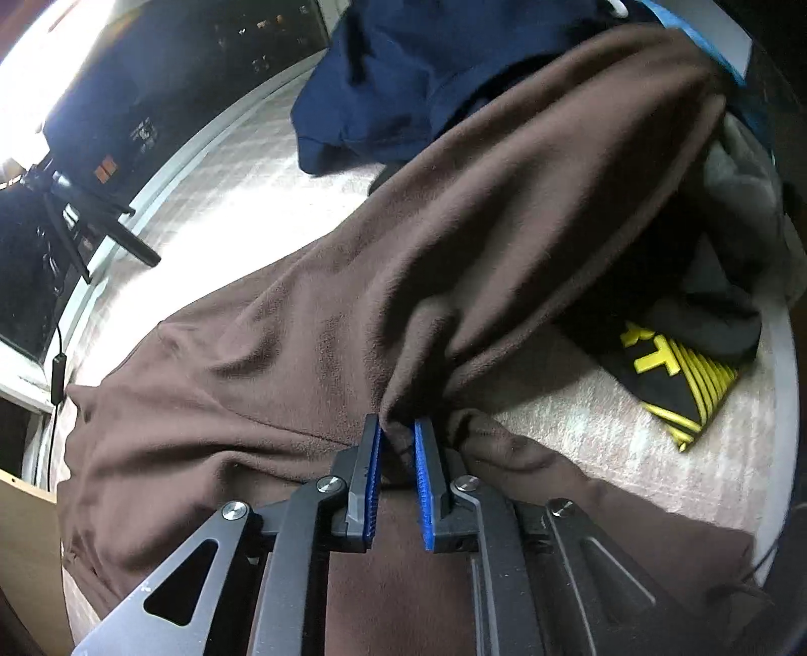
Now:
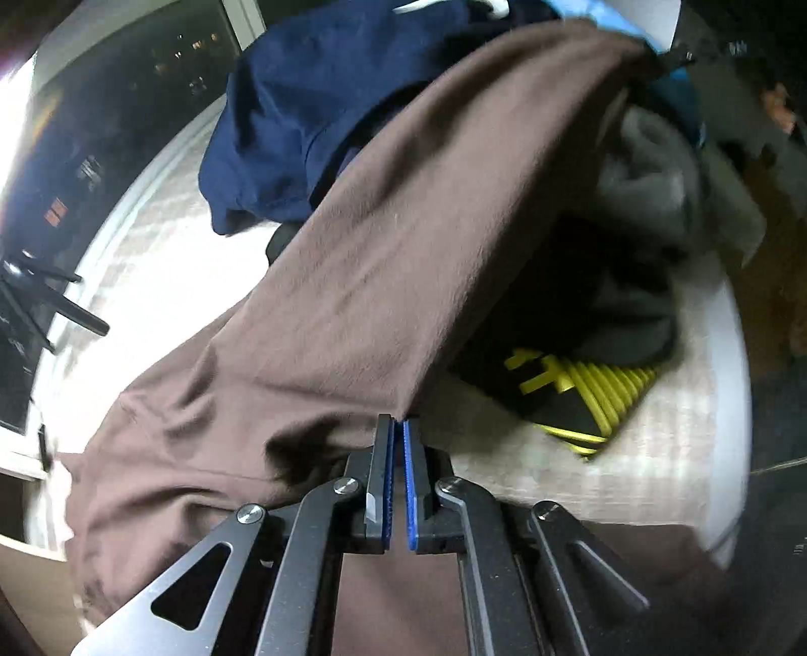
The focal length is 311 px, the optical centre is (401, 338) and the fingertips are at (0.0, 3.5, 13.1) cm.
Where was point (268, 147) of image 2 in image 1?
[380, 88]
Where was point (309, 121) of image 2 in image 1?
[437, 63]
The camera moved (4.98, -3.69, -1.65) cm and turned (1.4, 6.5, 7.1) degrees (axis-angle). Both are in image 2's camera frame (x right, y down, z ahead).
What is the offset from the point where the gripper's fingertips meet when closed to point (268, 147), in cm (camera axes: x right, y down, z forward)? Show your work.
Same point in image 1: (380, 88)
Lens distortion: too large to triangulate
Depth by eye ≈ 21.4 cm
Right of the camera ≈ -11.6 cm
Down from the camera ≈ -16.6 cm
Offset = (right, down, depth) - fingertips = (-11.6, -16.6, 21.4) - (0.0, 3.5, 13.1) = (-11.6, -20.1, 8.3) cm
Between the fingers? no
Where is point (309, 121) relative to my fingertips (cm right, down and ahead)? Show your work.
Same point in image 1: (437, 63)
Lens distortion: too large to triangulate
Depth by eye ≈ 19.0 cm
Right of the camera ≈ -7.1 cm
Down from the camera ≈ -16.8 cm
Offset = (right, down, depth) - fingertips = (-7.1, -16.8, 19.0) - (0.0, 3.5, 13.1) = (-7.1, -20.3, 5.9) cm
Between the fingers? no
